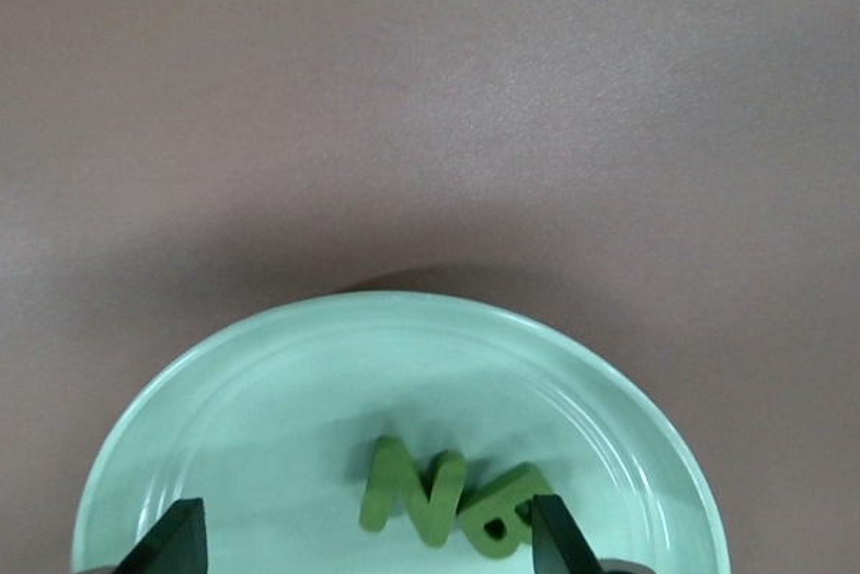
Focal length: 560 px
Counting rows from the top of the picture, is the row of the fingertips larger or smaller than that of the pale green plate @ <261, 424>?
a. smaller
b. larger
b. larger
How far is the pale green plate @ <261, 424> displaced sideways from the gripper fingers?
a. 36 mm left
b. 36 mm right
a. 36 mm left
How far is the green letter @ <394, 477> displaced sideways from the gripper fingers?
7 mm right
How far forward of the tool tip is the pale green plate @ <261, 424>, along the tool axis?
19 mm
